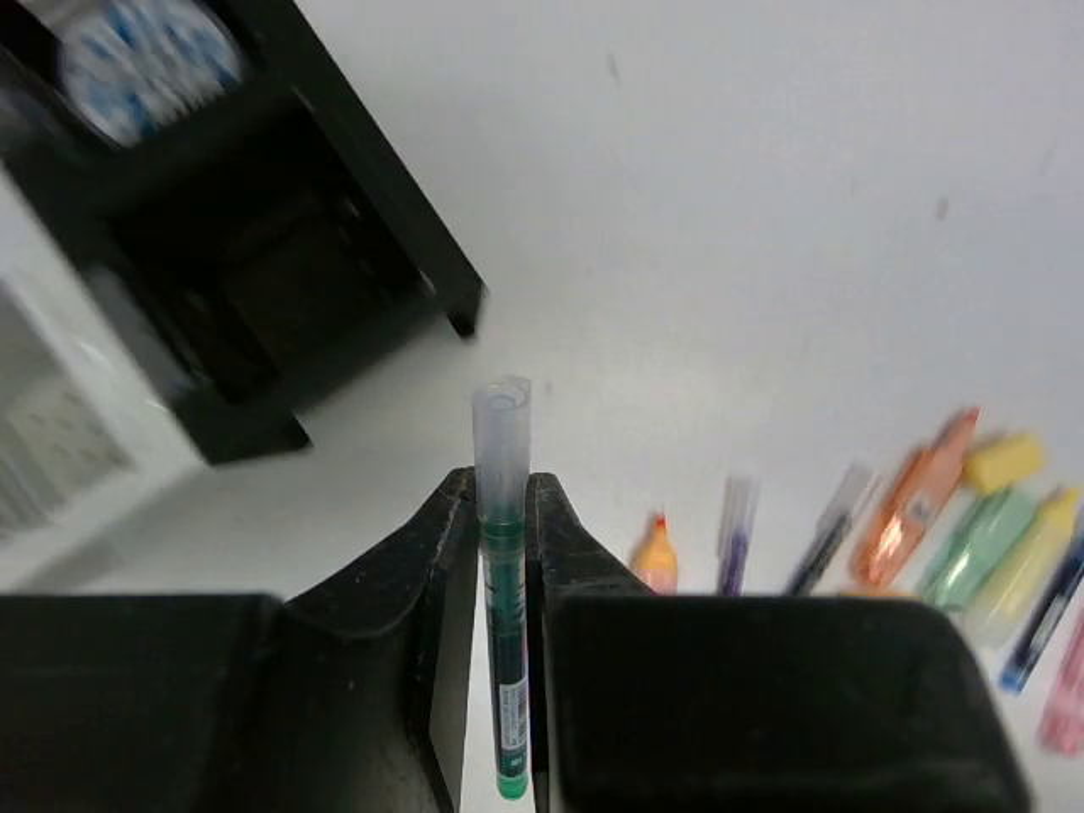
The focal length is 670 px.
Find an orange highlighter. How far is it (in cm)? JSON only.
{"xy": [932, 475], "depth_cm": 36.4}
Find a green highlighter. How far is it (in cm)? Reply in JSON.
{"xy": [1000, 517], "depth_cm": 36.8}
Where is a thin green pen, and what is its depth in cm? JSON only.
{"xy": [495, 449], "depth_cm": 14.8}
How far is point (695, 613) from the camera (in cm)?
3.4
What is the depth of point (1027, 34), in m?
0.392
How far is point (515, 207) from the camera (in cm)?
35.5
